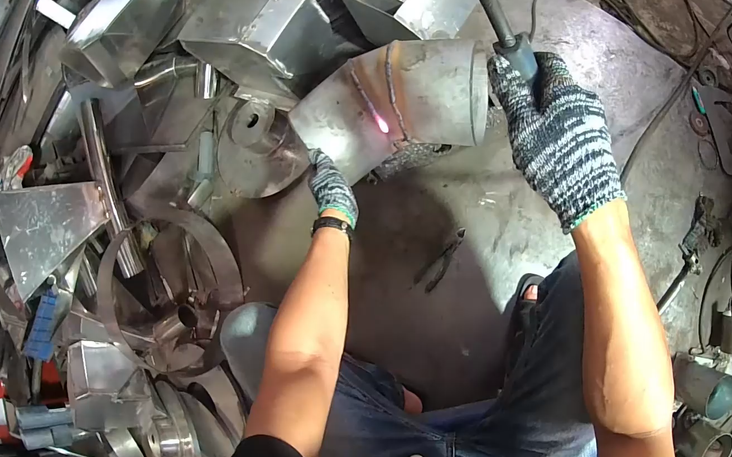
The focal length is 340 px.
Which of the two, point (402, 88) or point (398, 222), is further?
point (398, 222)

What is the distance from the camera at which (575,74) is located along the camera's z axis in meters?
0.747

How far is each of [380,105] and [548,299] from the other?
1.390ft

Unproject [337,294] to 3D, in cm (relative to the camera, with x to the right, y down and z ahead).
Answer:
(-4.0, 9.0, 46.3)

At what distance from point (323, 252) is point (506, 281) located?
0.481 meters

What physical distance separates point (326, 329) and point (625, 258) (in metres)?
0.346

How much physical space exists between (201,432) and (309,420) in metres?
0.912

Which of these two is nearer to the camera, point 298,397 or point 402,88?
point 298,397

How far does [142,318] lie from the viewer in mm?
1114

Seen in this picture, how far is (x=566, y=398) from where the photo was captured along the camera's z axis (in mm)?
299

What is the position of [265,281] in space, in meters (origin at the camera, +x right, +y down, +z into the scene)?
(-0.298, 0.154, 0.972)

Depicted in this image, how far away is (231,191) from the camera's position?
1.054 meters

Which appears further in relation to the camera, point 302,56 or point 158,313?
point 158,313

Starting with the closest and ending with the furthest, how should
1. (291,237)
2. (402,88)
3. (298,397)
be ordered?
(298,397) → (402,88) → (291,237)

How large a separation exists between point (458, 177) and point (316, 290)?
522mm

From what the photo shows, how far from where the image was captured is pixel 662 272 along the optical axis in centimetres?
60.8

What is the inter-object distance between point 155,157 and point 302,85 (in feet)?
1.722

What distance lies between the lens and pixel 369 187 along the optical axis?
2.937ft

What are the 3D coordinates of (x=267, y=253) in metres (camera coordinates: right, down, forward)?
(-0.290, 0.072, 0.980)

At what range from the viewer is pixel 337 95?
0.594 meters

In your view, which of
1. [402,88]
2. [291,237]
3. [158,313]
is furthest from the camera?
[158,313]

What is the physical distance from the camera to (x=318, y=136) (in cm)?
60.5

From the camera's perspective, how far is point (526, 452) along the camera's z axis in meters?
0.340
